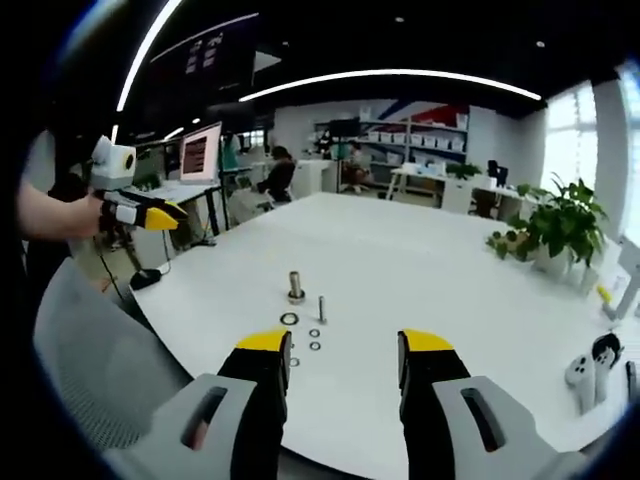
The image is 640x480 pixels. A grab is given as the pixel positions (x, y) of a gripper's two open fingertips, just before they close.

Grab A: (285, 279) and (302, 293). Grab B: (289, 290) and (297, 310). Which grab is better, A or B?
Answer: A

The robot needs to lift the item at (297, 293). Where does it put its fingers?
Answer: [[281, 289], [310, 284]]

